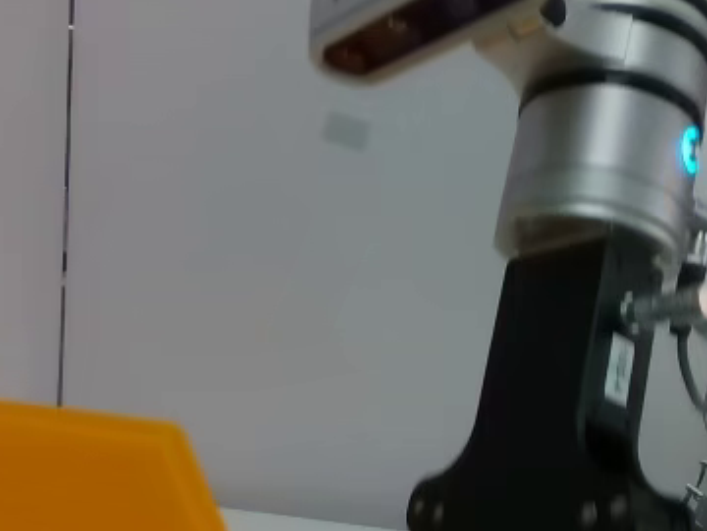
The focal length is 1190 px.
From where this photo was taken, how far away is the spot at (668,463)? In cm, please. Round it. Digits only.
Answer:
230
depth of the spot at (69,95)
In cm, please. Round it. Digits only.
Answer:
83
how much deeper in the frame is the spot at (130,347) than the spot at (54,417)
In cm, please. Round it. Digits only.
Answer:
33
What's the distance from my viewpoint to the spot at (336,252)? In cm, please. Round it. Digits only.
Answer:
80
